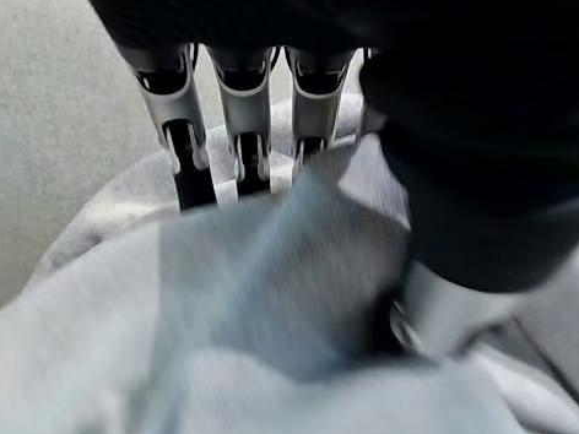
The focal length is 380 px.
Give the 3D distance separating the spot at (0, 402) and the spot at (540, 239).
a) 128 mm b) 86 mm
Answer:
a)
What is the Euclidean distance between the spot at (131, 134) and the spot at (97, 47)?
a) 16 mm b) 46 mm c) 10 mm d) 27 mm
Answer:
b)
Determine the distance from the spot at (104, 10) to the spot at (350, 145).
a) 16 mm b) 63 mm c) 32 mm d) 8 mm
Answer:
b)
